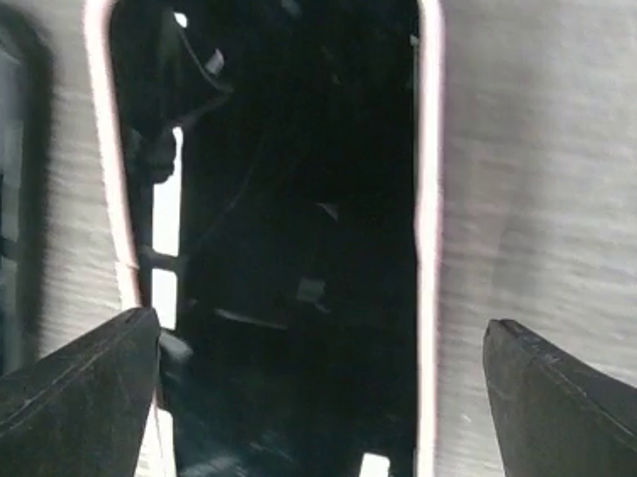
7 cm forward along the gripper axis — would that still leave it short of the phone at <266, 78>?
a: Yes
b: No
b
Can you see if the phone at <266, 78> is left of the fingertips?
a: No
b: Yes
b
